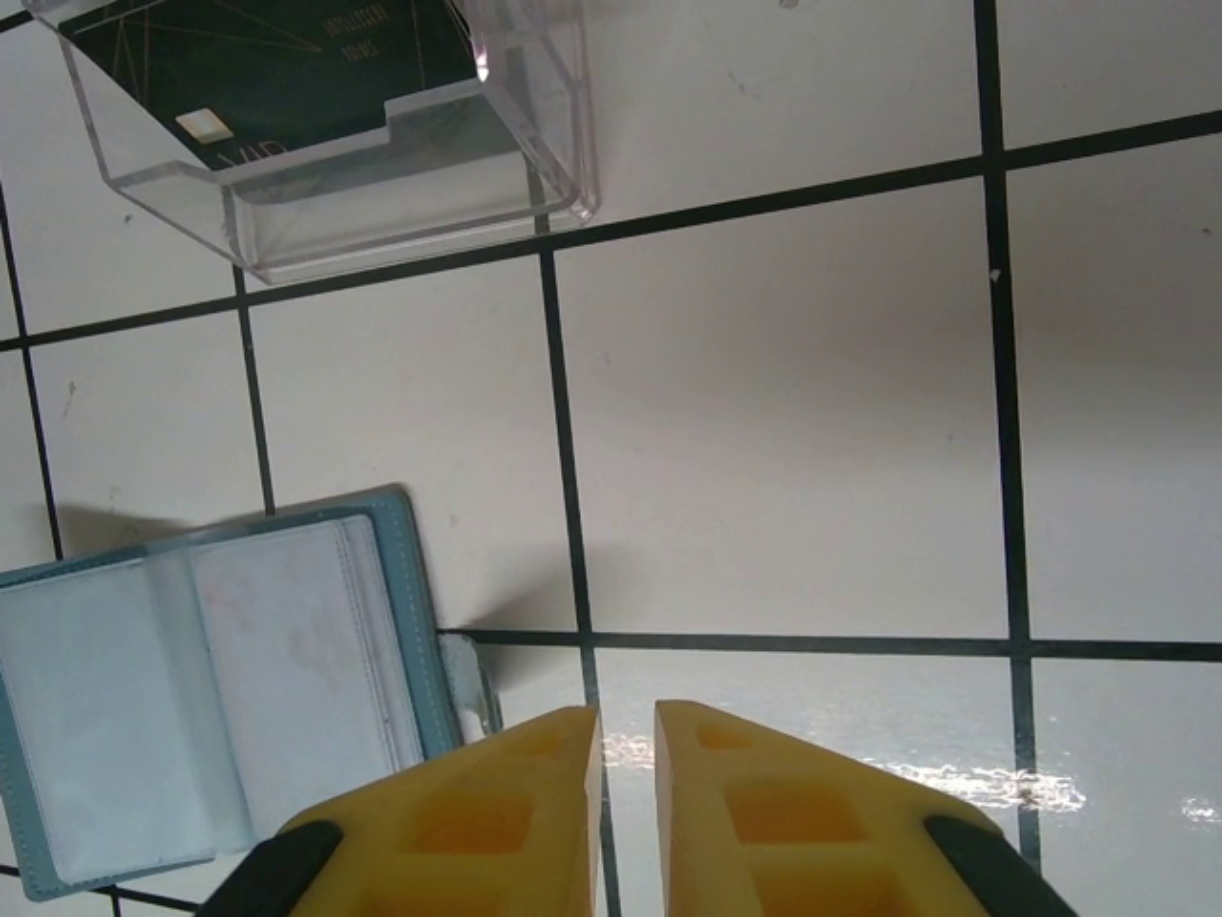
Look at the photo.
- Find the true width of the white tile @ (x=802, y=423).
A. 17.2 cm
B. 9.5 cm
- B
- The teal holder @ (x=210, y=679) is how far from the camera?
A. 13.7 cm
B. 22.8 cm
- B
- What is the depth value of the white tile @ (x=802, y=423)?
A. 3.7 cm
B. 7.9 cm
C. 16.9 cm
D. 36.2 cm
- C
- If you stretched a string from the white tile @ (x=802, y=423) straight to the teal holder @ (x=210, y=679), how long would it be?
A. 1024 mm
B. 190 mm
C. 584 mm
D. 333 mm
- B
